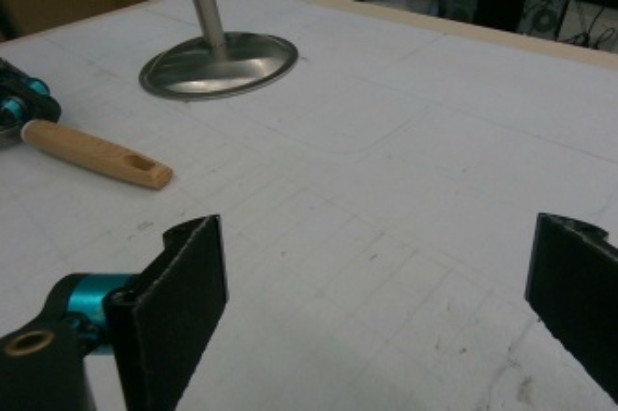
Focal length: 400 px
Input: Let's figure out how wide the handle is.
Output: 22 mm
